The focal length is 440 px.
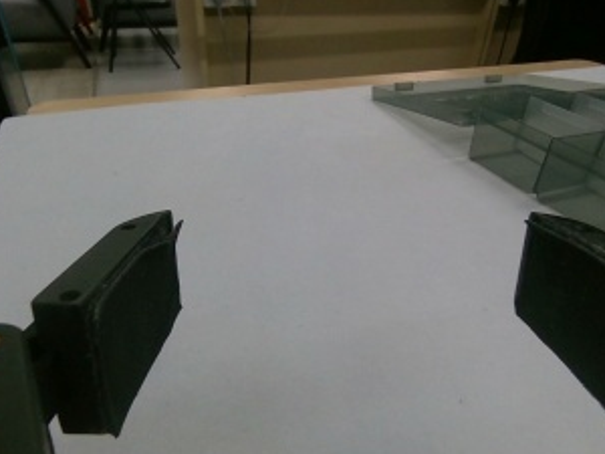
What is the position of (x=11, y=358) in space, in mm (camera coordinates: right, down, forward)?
(-41, 18, 61)

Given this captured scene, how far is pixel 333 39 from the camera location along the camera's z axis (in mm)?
1575

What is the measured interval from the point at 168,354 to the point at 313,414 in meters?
0.06

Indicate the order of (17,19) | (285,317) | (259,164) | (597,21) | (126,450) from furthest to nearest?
(17,19) > (597,21) > (259,164) > (285,317) > (126,450)

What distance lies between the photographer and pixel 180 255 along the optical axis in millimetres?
215

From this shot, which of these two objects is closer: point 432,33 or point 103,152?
point 103,152

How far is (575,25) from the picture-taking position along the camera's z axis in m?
1.20

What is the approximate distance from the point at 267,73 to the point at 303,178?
1395mm

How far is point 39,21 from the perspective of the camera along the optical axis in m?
2.44

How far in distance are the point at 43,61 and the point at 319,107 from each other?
3307 millimetres

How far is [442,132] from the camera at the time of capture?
0.36m

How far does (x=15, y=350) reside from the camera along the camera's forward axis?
62 mm

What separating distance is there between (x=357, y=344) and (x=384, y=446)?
42 mm

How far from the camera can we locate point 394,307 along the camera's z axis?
0.626 feet

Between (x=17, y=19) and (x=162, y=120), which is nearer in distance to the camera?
(x=162, y=120)

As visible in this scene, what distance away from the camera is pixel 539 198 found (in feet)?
0.89

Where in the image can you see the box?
(599, 150)

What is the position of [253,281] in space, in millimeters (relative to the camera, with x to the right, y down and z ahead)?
(-23, 25, 201)
